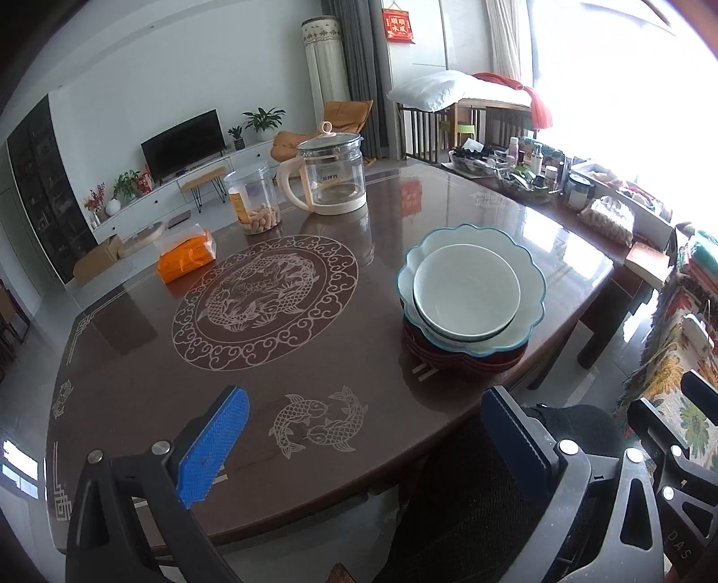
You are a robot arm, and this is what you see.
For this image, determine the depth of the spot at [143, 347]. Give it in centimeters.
Depth: 39.3 cm.
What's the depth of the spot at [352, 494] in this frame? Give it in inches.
It's 9.4 in away.
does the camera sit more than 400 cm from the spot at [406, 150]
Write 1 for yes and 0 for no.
0
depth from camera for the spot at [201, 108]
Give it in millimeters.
The camera is 1848 mm from the spot at [201, 108].
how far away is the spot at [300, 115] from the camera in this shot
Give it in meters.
2.389 m from the camera.
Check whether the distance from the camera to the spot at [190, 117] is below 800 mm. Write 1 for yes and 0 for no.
0
